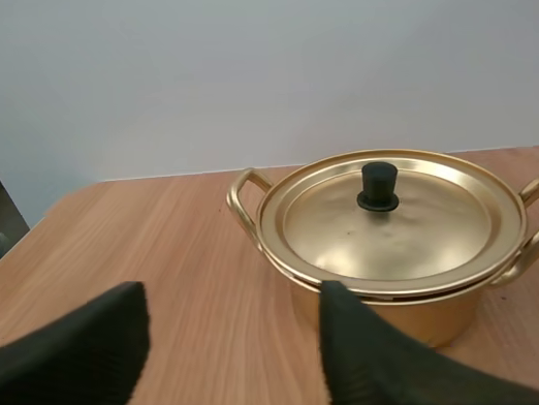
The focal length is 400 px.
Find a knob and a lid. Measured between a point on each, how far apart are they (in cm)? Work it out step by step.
Knob: at (377, 197), depth ≈ 25.6 cm
Lid: at (390, 223), depth ≈ 24.5 cm
Difference across the image ≈ 1.7 cm
Depth difference = 25.6 - 24.5 = 1.1 cm
Total distance = √(difference across the image² + depth difference²) = √(1.7² + 1.1²) = 2.0 cm
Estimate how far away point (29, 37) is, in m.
0.442
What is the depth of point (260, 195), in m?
0.449
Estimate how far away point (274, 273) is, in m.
0.336
